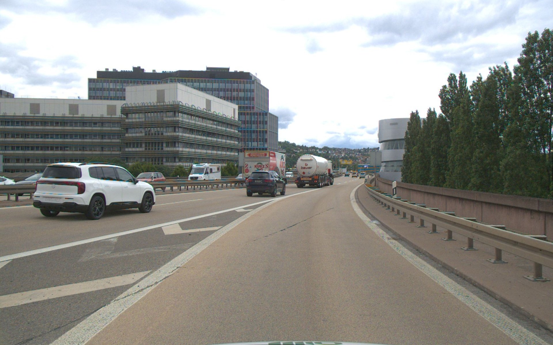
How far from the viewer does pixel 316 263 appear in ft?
26.7

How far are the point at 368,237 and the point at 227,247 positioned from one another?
3.85 metres

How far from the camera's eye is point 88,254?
8.54 meters

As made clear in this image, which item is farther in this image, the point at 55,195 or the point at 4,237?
the point at 55,195

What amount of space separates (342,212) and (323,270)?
11710mm

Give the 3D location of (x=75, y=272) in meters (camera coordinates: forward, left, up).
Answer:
(7.05, 3.12, -1.49)

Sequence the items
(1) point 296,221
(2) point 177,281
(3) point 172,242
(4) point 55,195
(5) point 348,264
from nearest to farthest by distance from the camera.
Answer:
(2) point 177,281 < (5) point 348,264 < (3) point 172,242 < (4) point 55,195 < (1) point 296,221

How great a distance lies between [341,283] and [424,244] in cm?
406

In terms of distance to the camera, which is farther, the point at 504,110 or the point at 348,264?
the point at 504,110

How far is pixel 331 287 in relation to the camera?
6434 millimetres

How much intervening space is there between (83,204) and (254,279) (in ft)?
28.5

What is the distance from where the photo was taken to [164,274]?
6932mm

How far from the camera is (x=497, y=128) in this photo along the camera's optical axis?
148 ft

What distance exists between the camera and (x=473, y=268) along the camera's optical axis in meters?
7.70

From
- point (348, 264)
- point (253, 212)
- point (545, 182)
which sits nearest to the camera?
point (348, 264)

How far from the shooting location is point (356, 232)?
12695mm

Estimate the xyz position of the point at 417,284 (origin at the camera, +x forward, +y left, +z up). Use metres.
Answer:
(6.78, -1.99, -1.60)

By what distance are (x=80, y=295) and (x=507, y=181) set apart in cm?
3706

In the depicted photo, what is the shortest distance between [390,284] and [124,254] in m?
4.85

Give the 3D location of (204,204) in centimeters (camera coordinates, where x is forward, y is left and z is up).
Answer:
(2197, 363, -156)

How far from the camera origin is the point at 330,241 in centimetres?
1093

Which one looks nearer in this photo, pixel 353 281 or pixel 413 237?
pixel 353 281

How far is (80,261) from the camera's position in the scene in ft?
25.9
